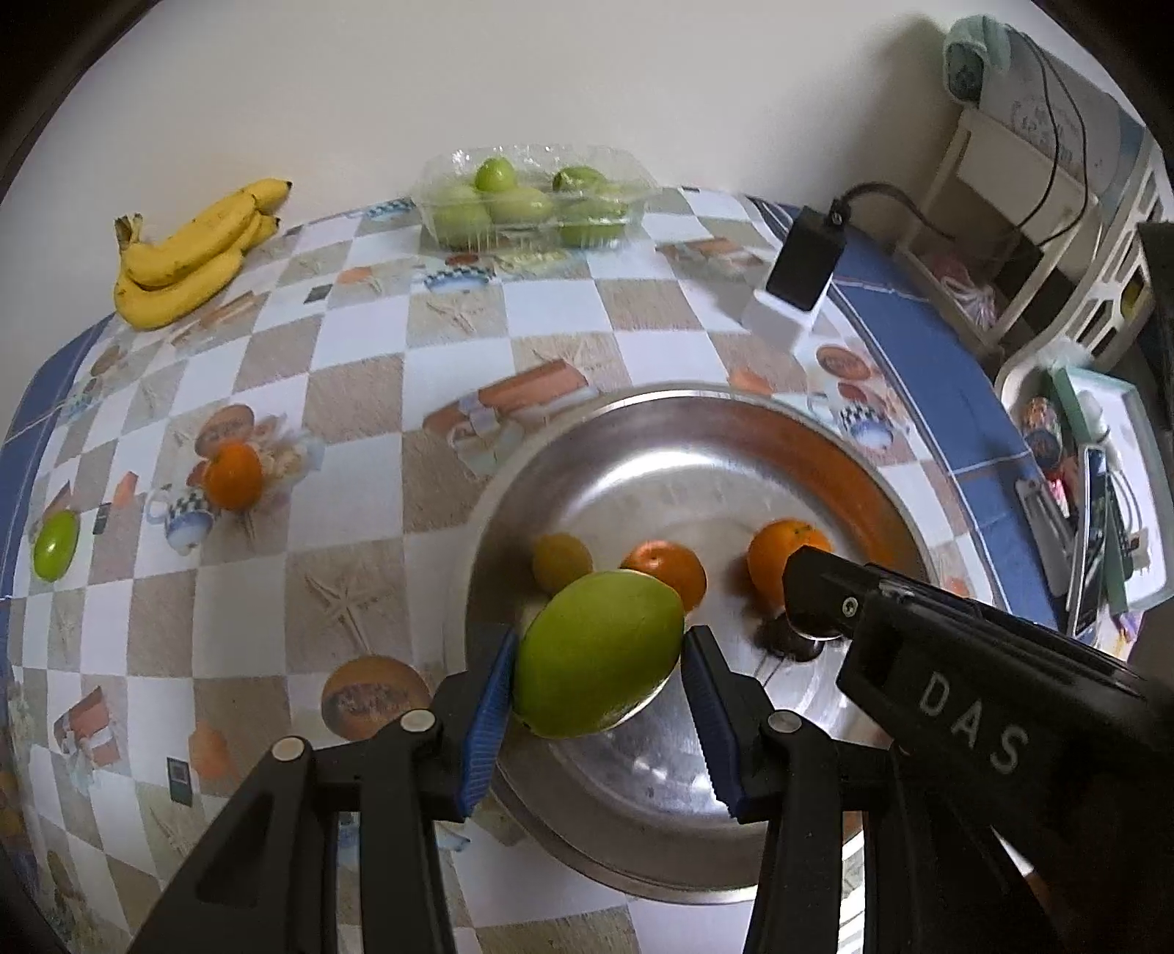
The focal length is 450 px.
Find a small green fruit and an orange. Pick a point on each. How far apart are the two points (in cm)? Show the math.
Small green fruit: at (523, 203), depth ≈ 26.7 cm
Orange: at (674, 564), depth ≈ 17.8 cm
Difference in the image plane ≈ 26.0 cm
Depth difference = 26.7 - 17.8 = 8.9 cm
Distance = sqrt(difference in the image plane^2 + depth difference^2) = sqrt(26.0^2 + 8.9^2) = 27.5 cm
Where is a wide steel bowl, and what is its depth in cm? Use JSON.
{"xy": [695, 465], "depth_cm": 23.2}
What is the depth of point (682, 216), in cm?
37.2
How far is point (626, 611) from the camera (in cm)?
10.9
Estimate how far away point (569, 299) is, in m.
0.287
